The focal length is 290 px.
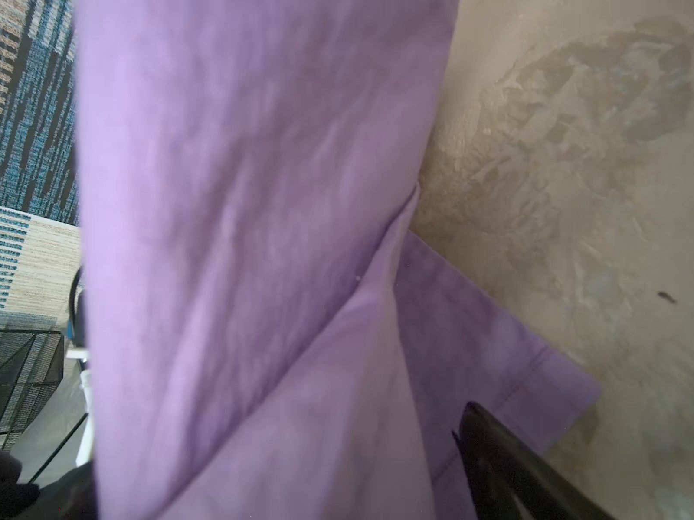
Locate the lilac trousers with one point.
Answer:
(242, 226)

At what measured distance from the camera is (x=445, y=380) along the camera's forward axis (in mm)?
163

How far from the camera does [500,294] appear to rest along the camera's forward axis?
0.518 ft

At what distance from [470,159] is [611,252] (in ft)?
0.268

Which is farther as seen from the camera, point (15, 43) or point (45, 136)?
point (45, 136)

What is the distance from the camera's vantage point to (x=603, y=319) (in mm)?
133

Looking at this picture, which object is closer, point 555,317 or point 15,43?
point 555,317

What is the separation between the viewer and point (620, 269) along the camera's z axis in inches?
5.25

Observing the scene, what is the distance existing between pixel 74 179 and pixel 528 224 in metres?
0.650

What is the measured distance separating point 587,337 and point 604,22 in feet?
0.477

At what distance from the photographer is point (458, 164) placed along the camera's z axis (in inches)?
7.41

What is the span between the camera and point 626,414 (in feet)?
0.402

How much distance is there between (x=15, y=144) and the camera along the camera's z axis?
39.5 cm

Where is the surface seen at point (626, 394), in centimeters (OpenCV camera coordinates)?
(10.6, 4.8, 12.4)

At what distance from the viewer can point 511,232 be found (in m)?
0.161

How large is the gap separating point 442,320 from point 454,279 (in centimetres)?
2.3

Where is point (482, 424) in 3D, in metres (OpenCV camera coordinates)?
(0.038, 0.044, 0.088)

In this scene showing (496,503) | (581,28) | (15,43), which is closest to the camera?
(496,503)
